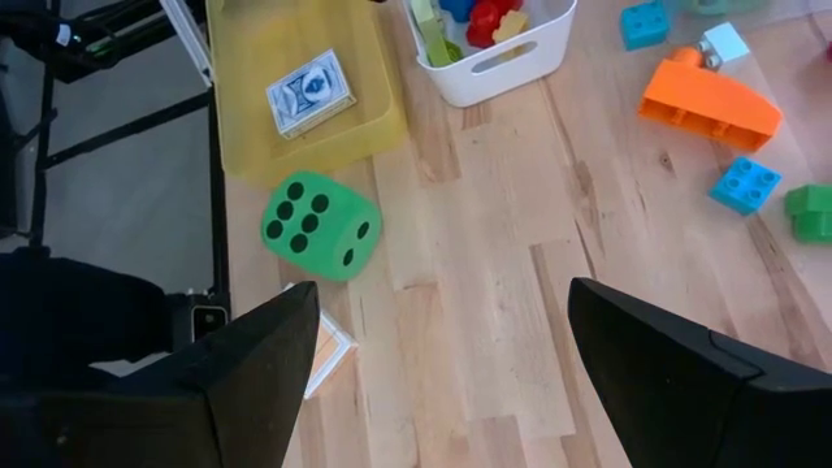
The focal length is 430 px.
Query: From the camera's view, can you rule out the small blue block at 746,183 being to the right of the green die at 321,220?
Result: No
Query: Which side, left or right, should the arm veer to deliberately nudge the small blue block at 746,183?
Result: Right
